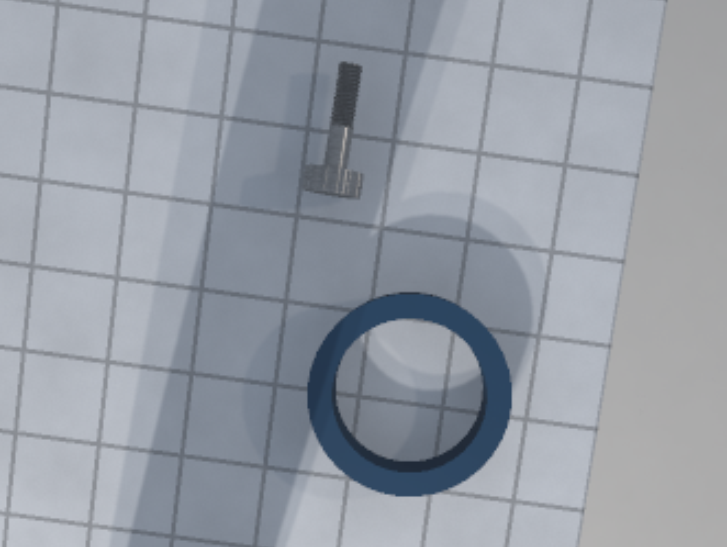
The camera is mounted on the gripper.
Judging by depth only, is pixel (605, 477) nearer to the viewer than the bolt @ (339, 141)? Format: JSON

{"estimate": false}

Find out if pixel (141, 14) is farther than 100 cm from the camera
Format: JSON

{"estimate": false}

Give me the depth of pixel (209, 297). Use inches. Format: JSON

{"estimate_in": 17.5}

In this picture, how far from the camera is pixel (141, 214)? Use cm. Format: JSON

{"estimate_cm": 44.6}

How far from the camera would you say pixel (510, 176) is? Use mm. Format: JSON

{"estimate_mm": 438}

